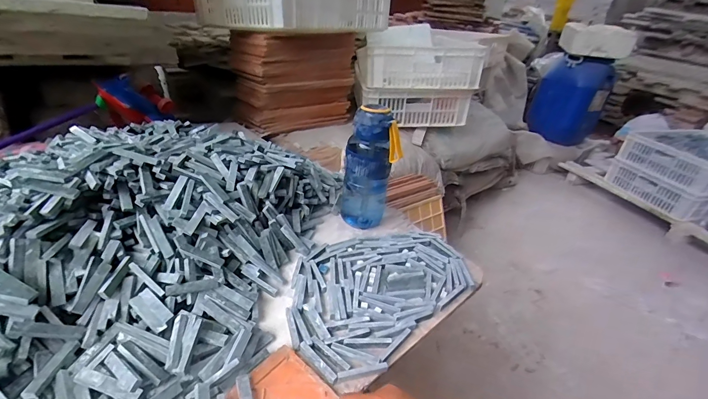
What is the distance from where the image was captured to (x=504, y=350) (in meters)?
0.968

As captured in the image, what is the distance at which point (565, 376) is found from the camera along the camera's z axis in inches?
35.86

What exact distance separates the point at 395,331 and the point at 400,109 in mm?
933

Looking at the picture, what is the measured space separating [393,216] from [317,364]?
0.347 m

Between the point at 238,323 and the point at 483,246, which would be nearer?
the point at 238,323

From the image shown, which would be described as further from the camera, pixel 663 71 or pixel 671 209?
pixel 663 71

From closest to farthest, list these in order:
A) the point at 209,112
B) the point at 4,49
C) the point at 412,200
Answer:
the point at 4,49 < the point at 412,200 < the point at 209,112

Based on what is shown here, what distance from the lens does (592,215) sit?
155.2 centimetres

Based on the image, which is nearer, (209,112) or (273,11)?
(273,11)

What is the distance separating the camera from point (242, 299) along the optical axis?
0.458 m

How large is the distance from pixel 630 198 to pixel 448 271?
150.0cm

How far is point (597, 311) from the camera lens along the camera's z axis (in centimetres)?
112.3

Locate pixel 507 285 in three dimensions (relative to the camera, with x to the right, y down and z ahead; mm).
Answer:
(534, 298, 1202)

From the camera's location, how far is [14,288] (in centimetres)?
37.1

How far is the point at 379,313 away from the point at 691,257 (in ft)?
4.930

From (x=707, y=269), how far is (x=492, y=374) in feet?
3.327

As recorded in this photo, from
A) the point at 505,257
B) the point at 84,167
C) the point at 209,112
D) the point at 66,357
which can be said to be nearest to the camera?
the point at 66,357

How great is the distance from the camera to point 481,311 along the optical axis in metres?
1.082

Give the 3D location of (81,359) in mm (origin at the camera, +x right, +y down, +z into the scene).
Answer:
(-287, 168, 364)

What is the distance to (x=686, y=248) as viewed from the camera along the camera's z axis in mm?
1344

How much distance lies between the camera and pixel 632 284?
1229mm

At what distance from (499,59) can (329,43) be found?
1235 millimetres

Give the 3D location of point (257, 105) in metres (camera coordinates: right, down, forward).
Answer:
(-0.281, -0.274, 1.011)
